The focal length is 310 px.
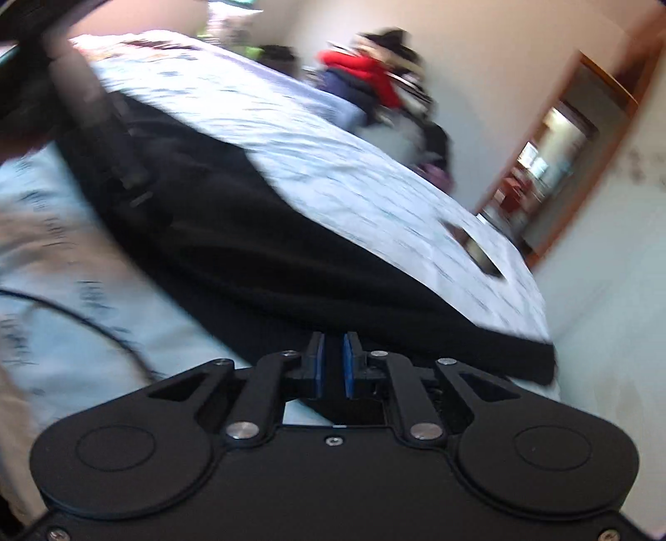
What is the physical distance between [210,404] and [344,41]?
3.048 metres

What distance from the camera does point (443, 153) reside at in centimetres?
220.1

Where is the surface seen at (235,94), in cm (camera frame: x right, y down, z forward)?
(-24.5, -44.5, 66.2)

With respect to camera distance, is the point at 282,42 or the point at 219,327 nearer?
the point at 219,327

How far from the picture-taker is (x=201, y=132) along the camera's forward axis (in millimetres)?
374

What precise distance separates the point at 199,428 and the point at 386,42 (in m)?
2.508

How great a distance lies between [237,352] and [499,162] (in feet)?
8.609

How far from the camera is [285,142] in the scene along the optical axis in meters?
0.519

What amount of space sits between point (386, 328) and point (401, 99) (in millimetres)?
2194

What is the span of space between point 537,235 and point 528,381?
398.8 cm

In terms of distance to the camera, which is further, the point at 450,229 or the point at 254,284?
the point at 450,229

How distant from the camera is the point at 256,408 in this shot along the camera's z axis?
0.209 feet

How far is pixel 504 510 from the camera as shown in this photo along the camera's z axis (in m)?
0.033

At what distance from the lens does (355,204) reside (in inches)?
17.37

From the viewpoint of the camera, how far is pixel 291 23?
2.352 metres

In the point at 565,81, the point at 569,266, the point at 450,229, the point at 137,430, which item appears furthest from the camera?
the point at 565,81

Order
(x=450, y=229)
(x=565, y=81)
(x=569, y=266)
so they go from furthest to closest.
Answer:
(x=565, y=81) > (x=569, y=266) > (x=450, y=229)

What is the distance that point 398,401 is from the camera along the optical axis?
0.067 metres

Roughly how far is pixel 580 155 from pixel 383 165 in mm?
3805

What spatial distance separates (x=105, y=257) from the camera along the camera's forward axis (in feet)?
0.584

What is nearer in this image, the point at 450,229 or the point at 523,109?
the point at 450,229

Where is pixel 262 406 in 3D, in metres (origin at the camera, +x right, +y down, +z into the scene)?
(-0.016, 0.031, 0.064)

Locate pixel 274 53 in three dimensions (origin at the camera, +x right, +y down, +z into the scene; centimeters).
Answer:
(-54.0, -202.9, 233.5)
